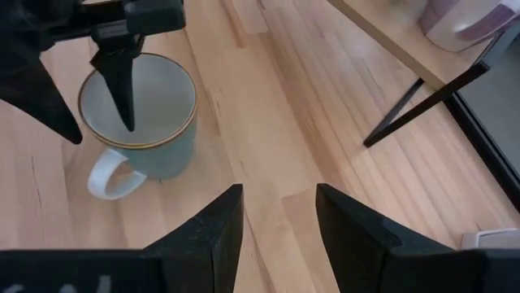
**Question:** From the camera's view, is it false that the teal mug near (143,122) is to the right of the gripper?
**Answer:** yes

**Question:** Dragging the white handle near (106,181) to the right in the image: toward the centre or away from the centre?
**Answer:** toward the centre

**Question:** From the middle of the image, which direction, right or left, should a sideways sweep go so that it reaches the border having never met the white handle near (106,181)?
**Answer:** right

